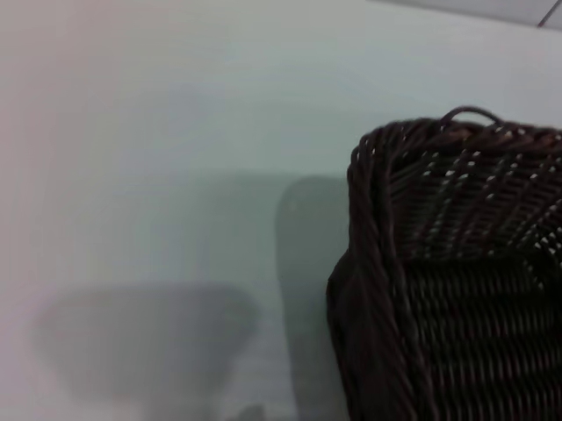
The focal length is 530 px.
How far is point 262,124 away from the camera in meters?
0.38

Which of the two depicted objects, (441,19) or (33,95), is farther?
(441,19)

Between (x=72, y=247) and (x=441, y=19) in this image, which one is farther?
(x=441, y=19)

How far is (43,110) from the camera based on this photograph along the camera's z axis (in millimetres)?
339

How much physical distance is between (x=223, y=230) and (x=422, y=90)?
0.20m

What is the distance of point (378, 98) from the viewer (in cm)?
40.9

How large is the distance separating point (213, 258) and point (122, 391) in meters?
0.09

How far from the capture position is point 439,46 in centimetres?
45.4

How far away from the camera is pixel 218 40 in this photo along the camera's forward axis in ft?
1.30

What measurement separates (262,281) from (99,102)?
6.24 inches

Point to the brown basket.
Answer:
(456, 281)

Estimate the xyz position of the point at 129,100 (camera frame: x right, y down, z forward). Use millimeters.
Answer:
(-97, -75, 357)

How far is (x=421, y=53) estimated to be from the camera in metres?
0.45

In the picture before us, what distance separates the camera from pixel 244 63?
1.293 ft

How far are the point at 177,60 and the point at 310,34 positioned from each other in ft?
0.36

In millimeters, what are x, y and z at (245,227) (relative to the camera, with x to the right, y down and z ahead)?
(-19, 9, 340)

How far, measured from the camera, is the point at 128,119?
35.1 centimetres

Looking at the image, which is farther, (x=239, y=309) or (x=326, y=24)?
(x=326, y=24)
